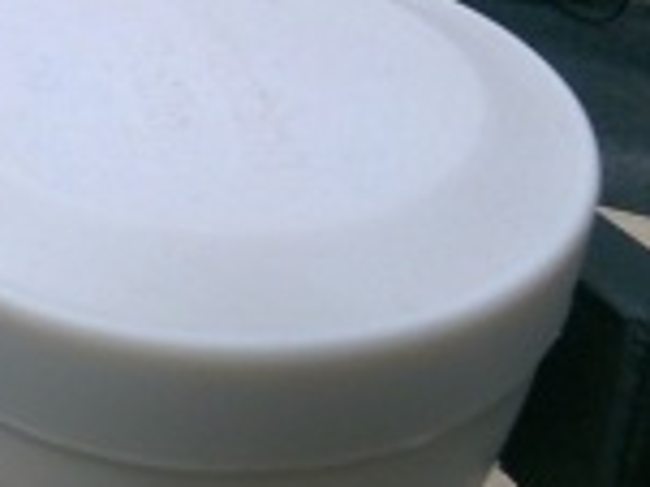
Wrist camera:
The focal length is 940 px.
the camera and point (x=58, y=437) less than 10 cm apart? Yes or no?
yes

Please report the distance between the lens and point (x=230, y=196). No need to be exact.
roughly 7 cm

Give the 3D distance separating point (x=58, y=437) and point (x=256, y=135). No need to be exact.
roughly 3 cm

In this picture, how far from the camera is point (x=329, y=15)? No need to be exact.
roughly 9 cm

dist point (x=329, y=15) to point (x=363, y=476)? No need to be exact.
roughly 4 cm

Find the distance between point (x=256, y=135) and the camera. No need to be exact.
roughly 7 cm

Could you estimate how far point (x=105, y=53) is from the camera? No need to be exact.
roughly 8 cm

